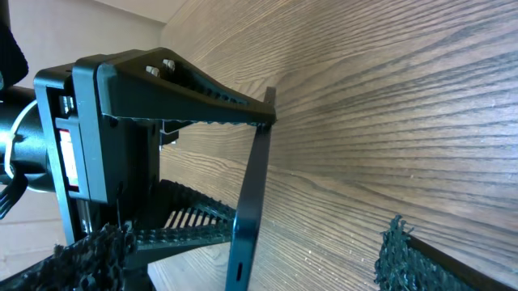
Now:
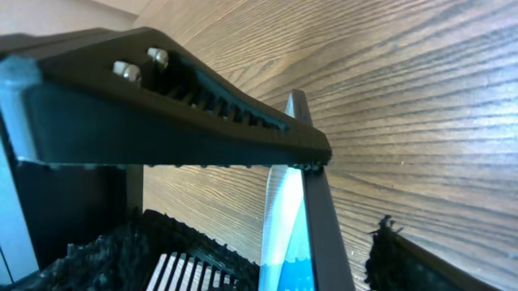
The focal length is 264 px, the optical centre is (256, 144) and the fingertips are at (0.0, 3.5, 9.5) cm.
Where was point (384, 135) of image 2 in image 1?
[394, 149]
